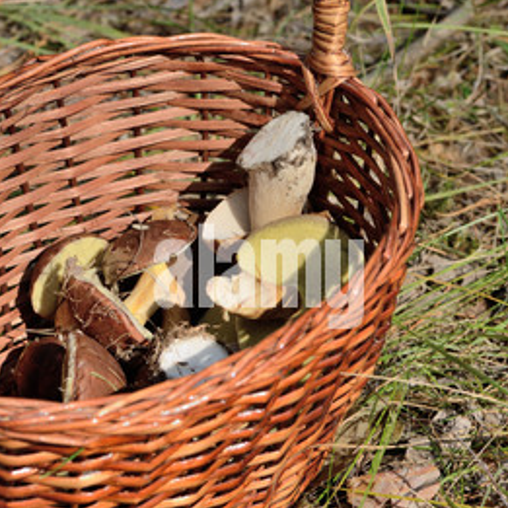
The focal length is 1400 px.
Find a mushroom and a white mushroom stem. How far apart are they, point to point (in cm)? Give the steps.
Mushroom: pixel (300, 255), depth ~ 83.6 cm
White mushroom stem: pixel (279, 168), depth ~ 85.5 cm
Difference in the image plane ~ 5.5 cm
Depth difference = 85.5 - 83.6 = 1.9 cm
Straight-line distance = sqrt(difference in the image plane**2 + depth difference**2) = sqrt(5.5**2 + 1.9**2) = 5.8 cm
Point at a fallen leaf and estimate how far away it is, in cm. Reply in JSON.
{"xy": [396, 493], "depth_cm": 86.9}
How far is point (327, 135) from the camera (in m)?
0.907
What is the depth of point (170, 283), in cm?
88.6
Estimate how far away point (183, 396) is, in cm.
69.7
